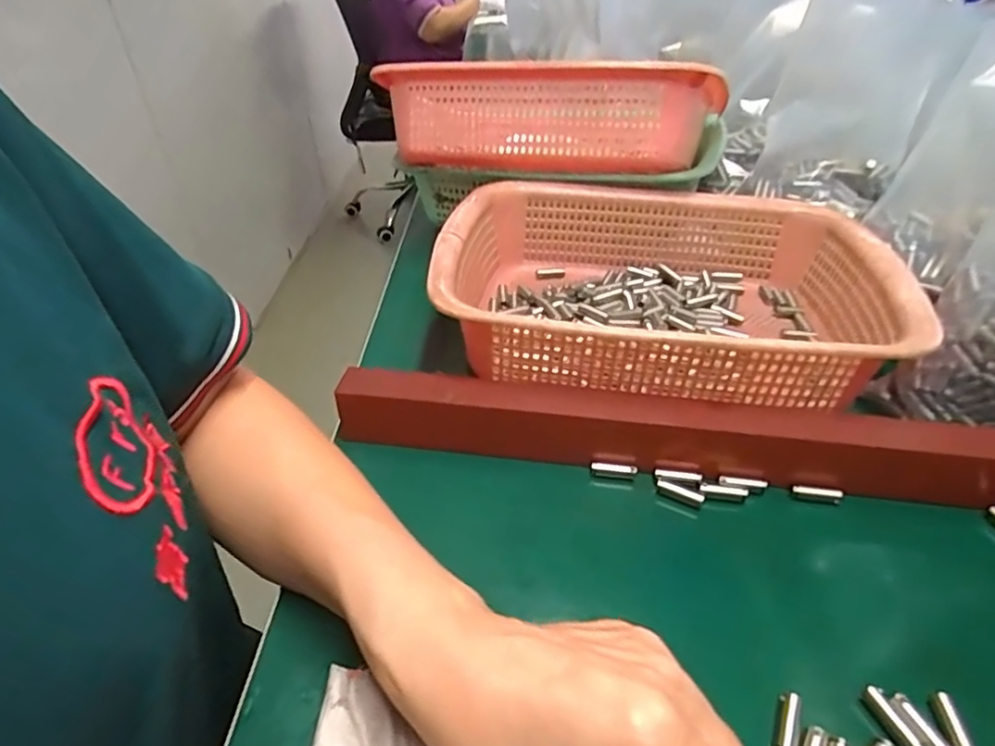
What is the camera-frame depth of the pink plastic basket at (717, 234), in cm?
42.3
